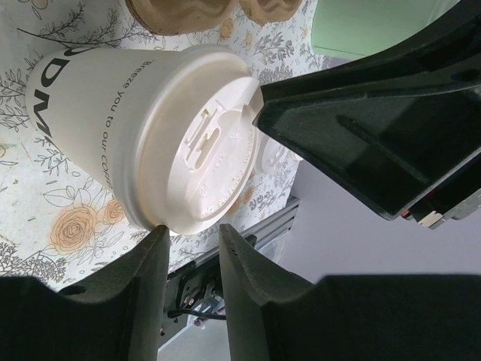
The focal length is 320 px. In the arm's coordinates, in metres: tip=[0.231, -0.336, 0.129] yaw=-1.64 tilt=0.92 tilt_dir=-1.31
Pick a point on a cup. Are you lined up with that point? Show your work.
Cup: pixel (146, 113)
Where the gripper would land if it went straight down: (191, 223)
Gap right in the image ≈ -0.011 m
Gap up in the image ≈ 0.055 m
Image right, in the arm's axes = (cos(yaw), sin(yaw)) = (cos(-1.64), sin(-1.64)) = (-0.069, -0.998)
Image up, in the arm's axes = (-sin(yaw), cos(yaw)) = (0.998, -0.069)
Move = gap right × image right + gap up × image up = -0.011 × (-0.069, -0.998) + 0.055 × (0.998, -0.069) = (0.056, 0.007) m
Goal = tip + move = (0.231, -0.336) + (0.056, 0.007) = (0.287, -0.329) m
Distance to move = √(0.056² + 0.007²) = 0.056 m
Lined up (within 0.02 m)? 0.056 ≥ 0.02, so no
